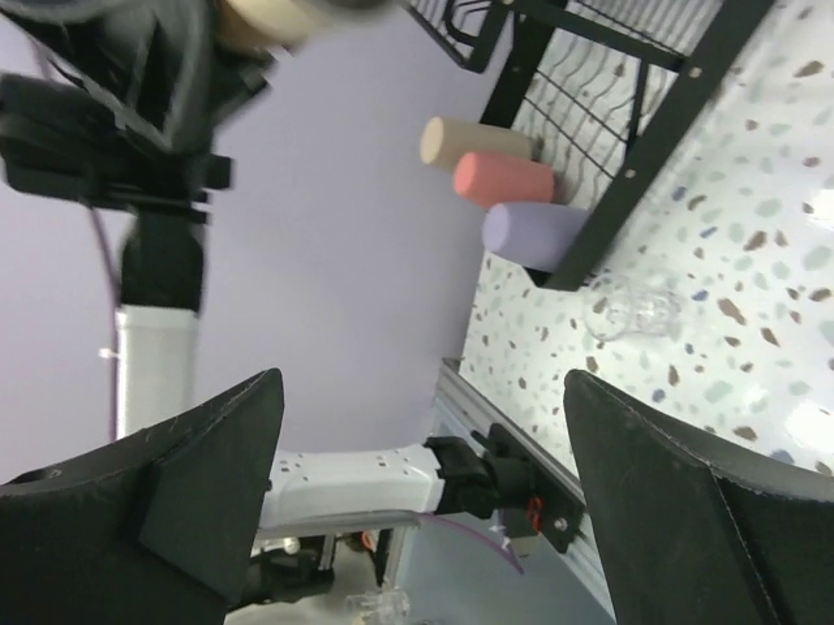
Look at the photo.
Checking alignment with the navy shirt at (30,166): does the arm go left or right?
I can't see the navy shirt here.
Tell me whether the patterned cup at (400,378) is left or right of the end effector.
The camera can't see the patterned cup from here.
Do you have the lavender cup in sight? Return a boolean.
True
